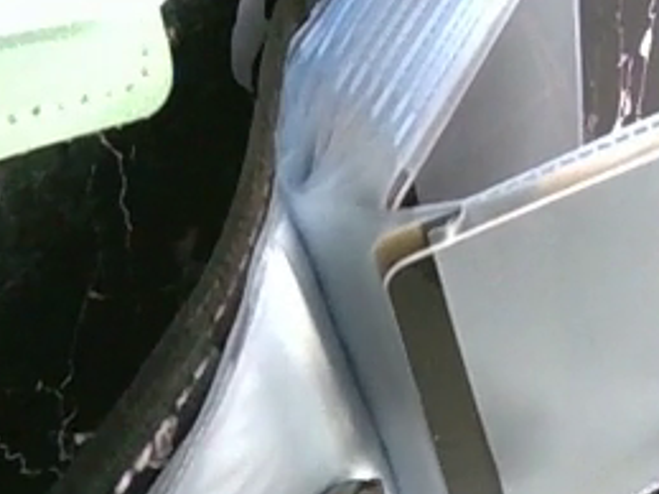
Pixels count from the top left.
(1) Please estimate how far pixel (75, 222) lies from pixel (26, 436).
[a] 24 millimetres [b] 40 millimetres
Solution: [a] 24 millimetres
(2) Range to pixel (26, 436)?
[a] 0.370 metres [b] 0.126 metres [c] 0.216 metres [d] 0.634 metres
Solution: [b] 0.126 metres
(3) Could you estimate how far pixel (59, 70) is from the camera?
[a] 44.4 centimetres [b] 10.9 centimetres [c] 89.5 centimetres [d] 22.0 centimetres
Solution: [b] 10.9 centimetres
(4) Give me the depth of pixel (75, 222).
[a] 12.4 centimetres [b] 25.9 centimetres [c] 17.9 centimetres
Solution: [a] 12.4 centimetres
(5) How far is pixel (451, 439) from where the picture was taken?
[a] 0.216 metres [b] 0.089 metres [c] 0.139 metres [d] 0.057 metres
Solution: [c] 0.139 metres
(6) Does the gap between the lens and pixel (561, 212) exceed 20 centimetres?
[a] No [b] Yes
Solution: [a] No
